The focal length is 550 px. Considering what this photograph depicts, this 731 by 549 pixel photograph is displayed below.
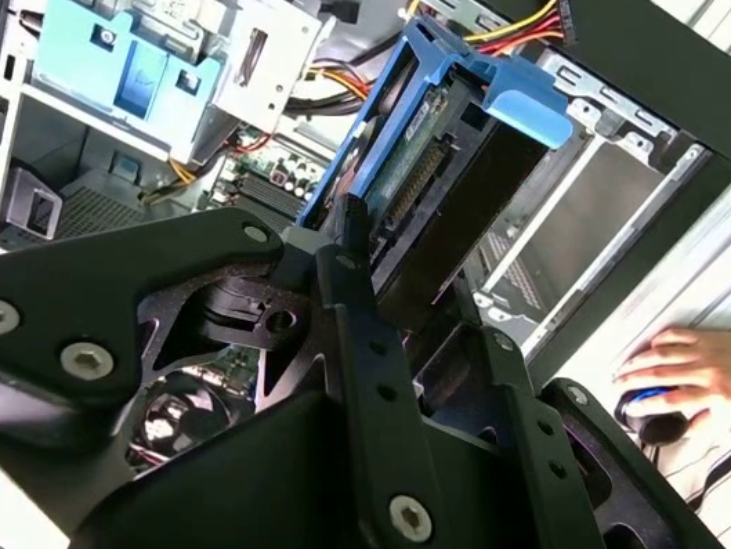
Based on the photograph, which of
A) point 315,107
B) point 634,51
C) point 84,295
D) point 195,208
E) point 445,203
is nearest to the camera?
point 84,295

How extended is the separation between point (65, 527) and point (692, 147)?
1.014ft

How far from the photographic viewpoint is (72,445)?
0.07 m

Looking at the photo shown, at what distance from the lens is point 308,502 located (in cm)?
6.8

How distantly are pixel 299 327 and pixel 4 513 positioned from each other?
6.0cm

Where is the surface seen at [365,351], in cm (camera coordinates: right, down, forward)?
(0.0, 1.3, 8.9)

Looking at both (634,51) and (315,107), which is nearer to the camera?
(634,51)

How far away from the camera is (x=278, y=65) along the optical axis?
0.876ft

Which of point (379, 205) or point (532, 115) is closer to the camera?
point (532, 115)

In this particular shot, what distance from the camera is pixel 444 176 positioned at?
12.2 cm

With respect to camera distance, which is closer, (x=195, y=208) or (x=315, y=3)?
(x=315, y=3)

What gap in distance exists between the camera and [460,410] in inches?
4.51

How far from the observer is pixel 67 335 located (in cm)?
6.9

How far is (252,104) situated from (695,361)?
1.495 feet

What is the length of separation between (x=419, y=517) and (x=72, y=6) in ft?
0.90

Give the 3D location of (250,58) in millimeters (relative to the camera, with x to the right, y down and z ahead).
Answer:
(-56, -104, 266)

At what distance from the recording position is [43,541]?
0.06 metres

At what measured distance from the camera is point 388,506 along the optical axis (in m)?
0.07

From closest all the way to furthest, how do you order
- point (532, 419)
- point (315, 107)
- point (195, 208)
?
1. point (532, 419)
2. point (315, 107)
3. point (195, 208)

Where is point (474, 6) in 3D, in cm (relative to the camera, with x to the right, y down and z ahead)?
(4.9, -12.0, 24.7)

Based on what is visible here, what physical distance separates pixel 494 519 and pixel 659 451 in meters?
0.64

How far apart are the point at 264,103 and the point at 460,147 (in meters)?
0.18

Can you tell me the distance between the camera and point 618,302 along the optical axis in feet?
1.02
